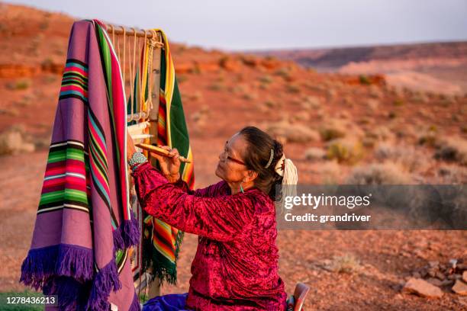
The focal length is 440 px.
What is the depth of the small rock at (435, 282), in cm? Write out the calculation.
Opposite edges: (427, 278), (441, 285)
Physical size ≈ 17.5 cm
Size in the image = √((441 − 427)² + (285 − 278)²) = 16 px
Depth = focal length × physical size / size in the image = 440 × 17.5 / 16 = 481.2 cm
